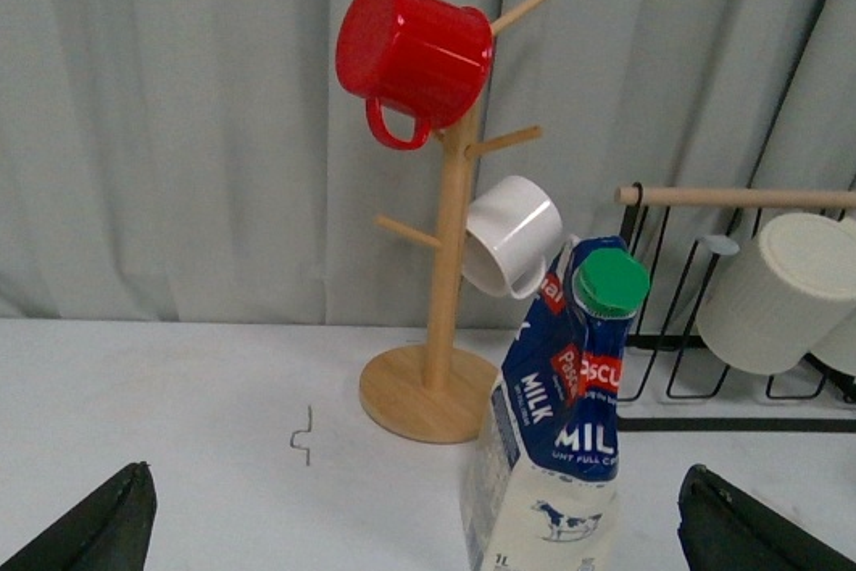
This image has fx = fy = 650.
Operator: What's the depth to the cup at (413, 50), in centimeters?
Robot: approximately 35.0 cm
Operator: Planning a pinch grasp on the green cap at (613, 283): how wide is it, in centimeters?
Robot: approximately 3.0 cm
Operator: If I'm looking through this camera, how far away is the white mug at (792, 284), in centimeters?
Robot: approximately 41.0 cm
